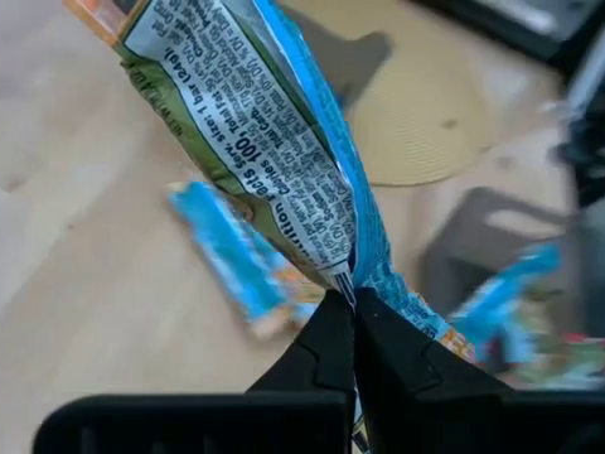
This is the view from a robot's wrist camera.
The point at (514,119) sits 52.9 centimetres from the camera.
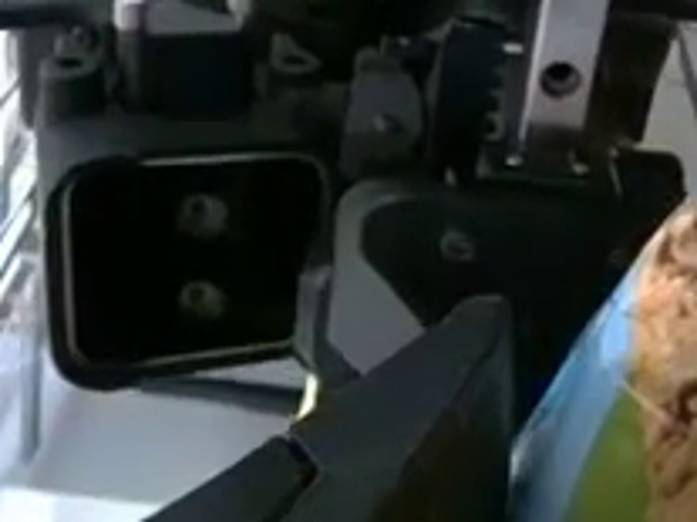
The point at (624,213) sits 16.4 centimetres from the camera.
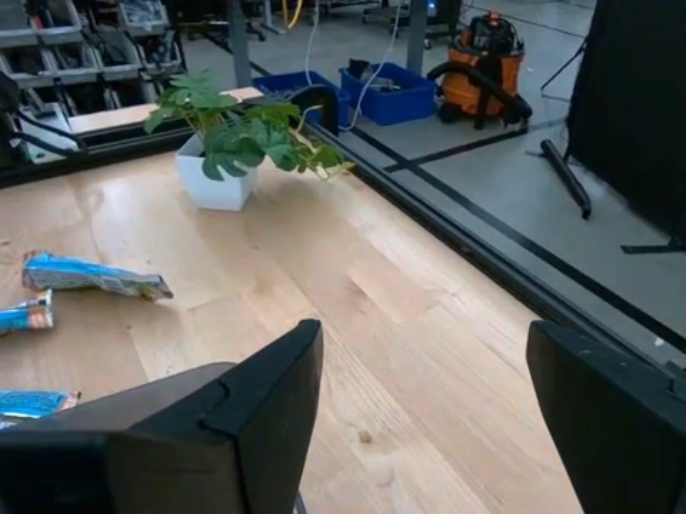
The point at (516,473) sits 28.4 centimetres from the camera.
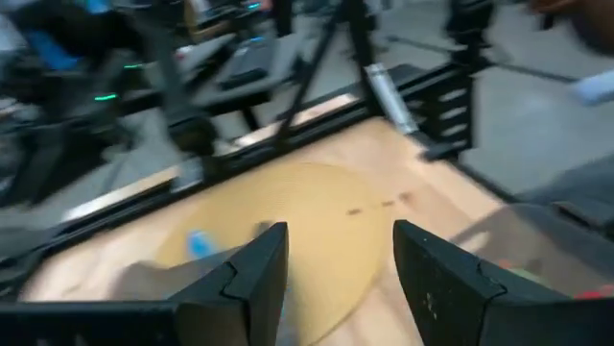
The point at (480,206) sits 38.5 centimetres from the camera.
